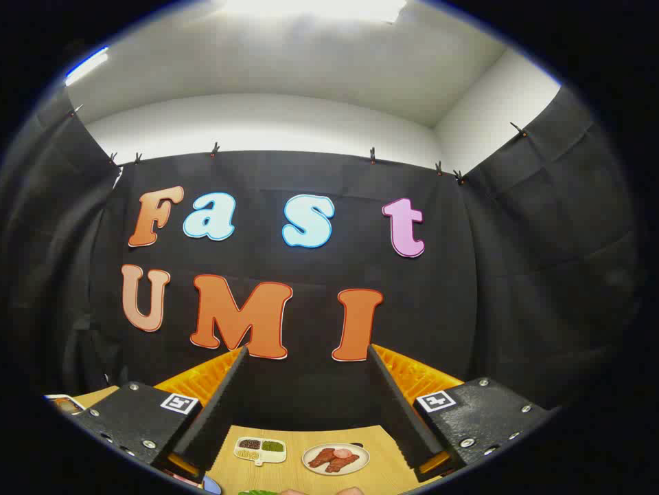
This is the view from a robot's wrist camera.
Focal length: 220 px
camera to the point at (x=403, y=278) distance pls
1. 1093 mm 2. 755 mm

2

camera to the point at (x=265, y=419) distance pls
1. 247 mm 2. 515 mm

2

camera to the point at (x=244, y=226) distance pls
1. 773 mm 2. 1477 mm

1

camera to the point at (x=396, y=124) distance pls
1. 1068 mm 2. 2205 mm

2

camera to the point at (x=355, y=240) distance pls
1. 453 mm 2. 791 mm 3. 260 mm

2

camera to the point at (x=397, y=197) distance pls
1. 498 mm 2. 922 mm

2

